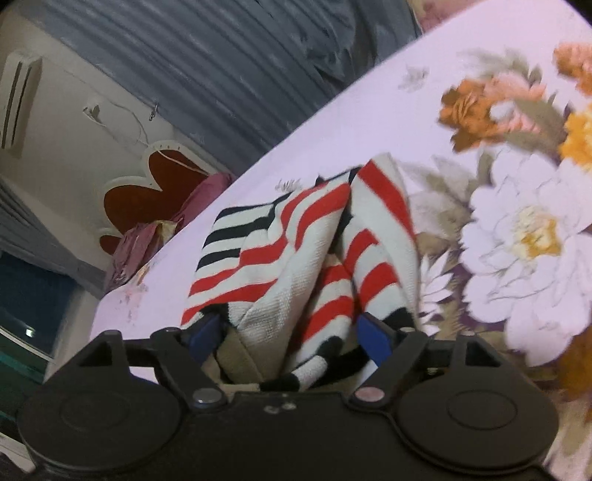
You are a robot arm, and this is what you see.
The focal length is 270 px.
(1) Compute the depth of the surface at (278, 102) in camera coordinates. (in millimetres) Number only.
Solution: 1281
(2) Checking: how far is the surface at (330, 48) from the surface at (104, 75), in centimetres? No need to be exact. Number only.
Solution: 130
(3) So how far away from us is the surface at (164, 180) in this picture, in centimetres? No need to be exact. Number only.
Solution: 164
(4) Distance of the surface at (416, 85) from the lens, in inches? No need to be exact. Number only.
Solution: 11
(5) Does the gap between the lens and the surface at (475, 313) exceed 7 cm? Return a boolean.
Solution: True
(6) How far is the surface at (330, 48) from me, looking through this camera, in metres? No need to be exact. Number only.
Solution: 1.04
